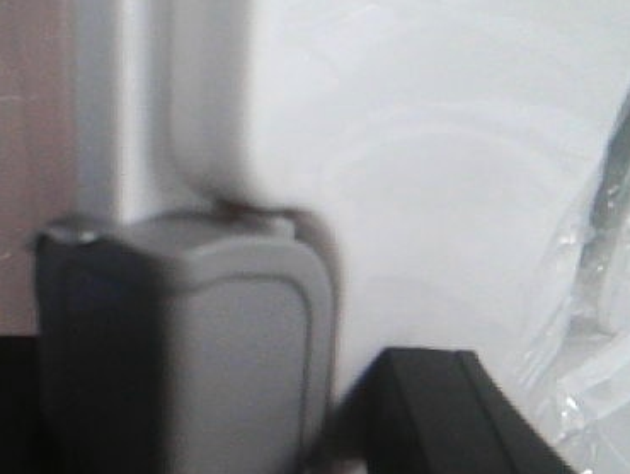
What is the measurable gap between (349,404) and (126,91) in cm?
5.2

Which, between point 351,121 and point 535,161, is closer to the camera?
point 351,121

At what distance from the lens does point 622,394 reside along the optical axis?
0.658ft

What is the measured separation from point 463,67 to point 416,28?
0.51 inches

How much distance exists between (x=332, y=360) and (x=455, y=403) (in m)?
0.016

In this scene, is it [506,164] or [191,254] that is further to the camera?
[506,164]

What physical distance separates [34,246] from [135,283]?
0.019m

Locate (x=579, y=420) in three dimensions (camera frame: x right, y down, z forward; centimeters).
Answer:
(5.6, 3.9, 19.1)

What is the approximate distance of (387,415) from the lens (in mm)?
103

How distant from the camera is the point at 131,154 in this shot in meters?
0.089

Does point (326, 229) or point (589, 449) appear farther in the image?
point (589, 449)

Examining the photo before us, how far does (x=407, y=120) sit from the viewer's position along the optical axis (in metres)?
0.111

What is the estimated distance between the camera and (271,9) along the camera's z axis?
8.7 centimetres

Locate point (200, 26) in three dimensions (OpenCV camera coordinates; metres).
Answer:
(-0.012, -0.022, 0.086)

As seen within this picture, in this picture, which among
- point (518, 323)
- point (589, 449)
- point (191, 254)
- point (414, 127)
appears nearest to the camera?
point (191, 254)

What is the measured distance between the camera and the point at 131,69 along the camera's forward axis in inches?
3.45

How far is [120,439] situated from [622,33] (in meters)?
0.104

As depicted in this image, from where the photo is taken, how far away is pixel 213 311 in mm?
85

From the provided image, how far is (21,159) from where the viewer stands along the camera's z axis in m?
0.101

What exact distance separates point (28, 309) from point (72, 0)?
5.4 centimetres

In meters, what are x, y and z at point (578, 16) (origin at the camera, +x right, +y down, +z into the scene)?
(0.039, -0.033, 0.132)

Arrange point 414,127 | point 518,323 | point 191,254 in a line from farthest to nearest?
point 518,323, point 414,127, point 191,254

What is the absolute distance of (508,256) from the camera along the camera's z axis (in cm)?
14.1
